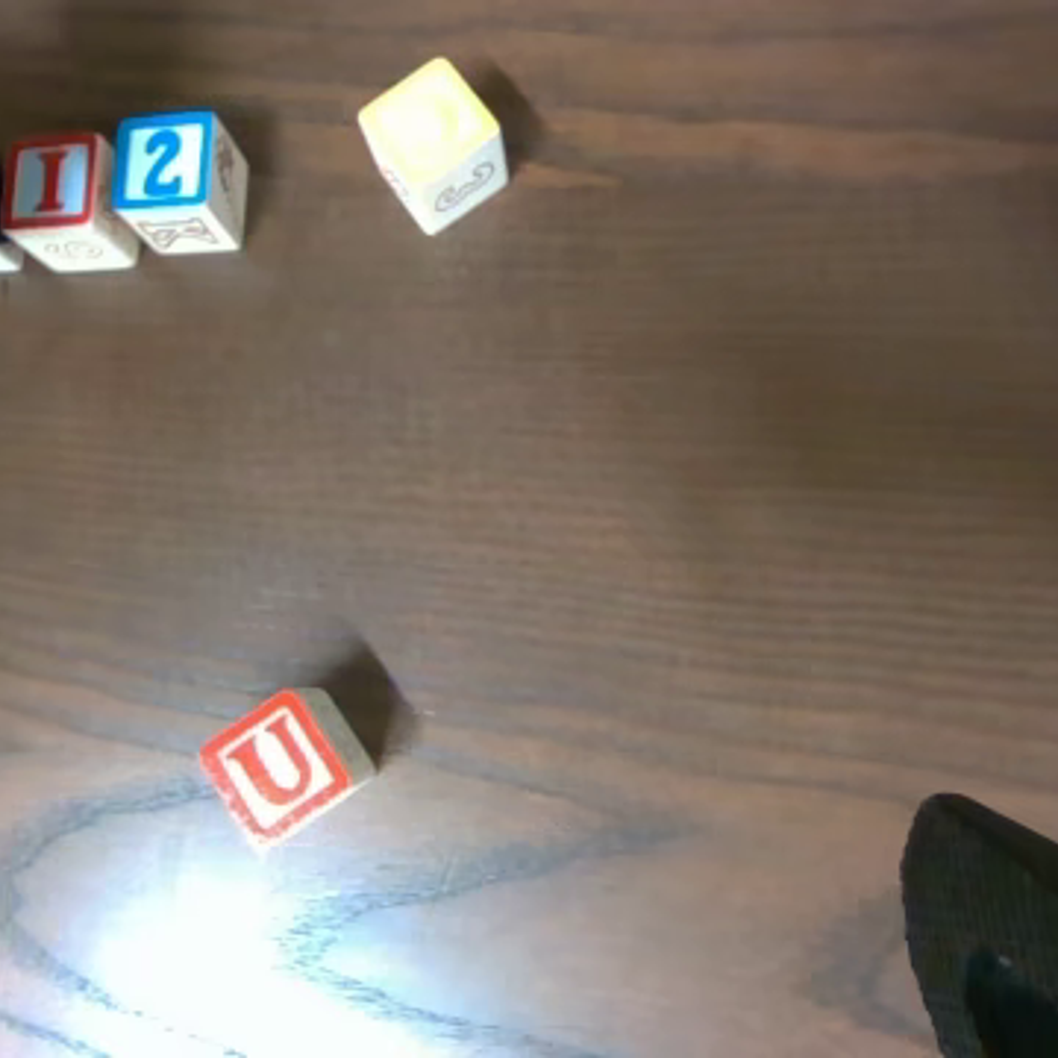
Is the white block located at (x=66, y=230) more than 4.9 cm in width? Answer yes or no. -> no
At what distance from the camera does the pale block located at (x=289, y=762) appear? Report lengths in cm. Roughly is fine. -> 24 cm
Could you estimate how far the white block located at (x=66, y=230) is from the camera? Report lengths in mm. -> 276 mm
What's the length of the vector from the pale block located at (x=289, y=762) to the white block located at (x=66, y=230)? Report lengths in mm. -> 165 mm
